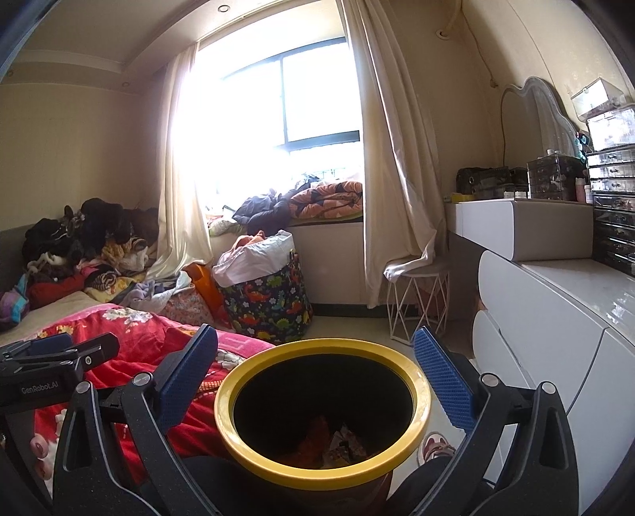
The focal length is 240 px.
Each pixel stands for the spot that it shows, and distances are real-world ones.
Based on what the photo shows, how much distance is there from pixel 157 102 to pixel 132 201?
1.172 meters

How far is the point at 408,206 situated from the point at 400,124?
17.56 inches

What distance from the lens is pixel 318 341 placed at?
40.1cm

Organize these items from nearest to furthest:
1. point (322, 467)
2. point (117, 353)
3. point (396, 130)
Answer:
point (117, 353) → point (322, 467) → point (396, 130)

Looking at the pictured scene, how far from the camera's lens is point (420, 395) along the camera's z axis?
0.244m

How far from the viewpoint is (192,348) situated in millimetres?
94

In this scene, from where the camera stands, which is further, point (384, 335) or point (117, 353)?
point (384, 335)

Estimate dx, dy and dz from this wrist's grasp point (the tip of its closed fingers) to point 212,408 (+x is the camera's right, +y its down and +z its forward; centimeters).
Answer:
(-14.8, 17.3, 14.8)

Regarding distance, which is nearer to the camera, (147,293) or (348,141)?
(147,293)

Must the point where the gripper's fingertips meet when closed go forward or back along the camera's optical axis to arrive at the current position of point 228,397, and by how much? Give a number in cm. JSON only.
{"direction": "forward", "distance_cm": 13.8}

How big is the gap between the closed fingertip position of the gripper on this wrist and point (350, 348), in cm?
27.9

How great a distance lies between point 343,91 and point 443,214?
5.467 ft

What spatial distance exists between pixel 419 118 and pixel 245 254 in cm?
120.7

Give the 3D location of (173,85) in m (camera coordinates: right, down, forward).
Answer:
(-1.357, -1.672, 1.563)

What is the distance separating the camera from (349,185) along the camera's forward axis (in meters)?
1.493

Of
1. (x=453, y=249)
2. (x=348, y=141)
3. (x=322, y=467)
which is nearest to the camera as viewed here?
(x=322, y=467)

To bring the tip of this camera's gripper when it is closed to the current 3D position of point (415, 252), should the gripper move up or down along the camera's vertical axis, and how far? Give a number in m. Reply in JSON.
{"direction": "up", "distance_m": 0.083}

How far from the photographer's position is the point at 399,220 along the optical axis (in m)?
1.271

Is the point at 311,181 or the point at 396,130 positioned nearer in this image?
the point at 396,130

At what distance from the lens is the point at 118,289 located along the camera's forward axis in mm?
1363

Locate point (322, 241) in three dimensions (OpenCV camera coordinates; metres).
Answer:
(0.046, -0.125, 1.584)

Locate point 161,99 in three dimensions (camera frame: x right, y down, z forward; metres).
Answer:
(-1.481, -1.543, 1.598)

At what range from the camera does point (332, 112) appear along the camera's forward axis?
2057mm

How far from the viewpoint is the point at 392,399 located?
31.4 cm

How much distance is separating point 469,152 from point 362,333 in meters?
1.305

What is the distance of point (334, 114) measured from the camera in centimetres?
205.7

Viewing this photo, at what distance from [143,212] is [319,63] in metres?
2.331
